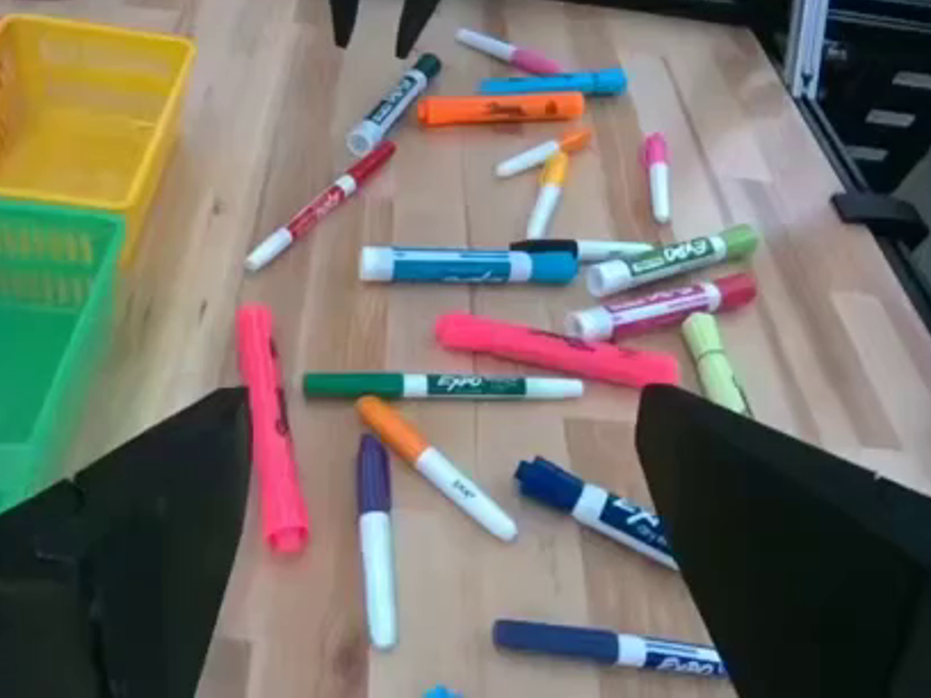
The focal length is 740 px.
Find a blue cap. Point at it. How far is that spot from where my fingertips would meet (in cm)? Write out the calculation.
Where the fingertips would meet: pixel (454, 423), depth ≈ 11.0 cm
Blue cap: pixel (551, 484), depth ≈ 31.7 cm
Forward = object depth − fingertip depth = 31.7 − 11.0 = 20.7 cm
Right of the fingertips ≈ 6.1 cm
Down from the fingertips ≈ 6.3 cm
Straight-line distance = √(forward² + right² + down²) = √(20.7² + 6.1² + 6.3²) = 22.5 cm
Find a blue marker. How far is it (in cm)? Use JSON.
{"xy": [576, 642], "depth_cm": 27.8}
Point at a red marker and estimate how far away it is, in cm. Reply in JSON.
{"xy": [373, 160], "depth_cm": 46.0}
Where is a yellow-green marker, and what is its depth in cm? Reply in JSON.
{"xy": [703, 334], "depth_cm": 38.5}
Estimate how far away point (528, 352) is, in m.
0.367
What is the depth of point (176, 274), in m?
0.390
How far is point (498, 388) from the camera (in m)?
0.355
